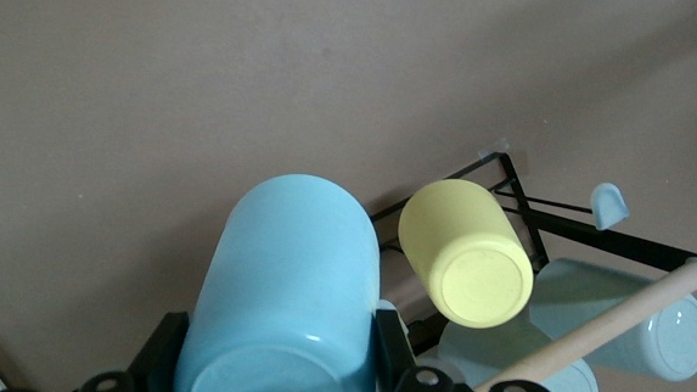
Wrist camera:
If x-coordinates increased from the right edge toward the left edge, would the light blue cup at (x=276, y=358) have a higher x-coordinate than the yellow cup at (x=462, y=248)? Yes
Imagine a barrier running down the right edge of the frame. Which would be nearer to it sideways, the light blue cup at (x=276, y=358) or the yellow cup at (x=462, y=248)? The yellow cup
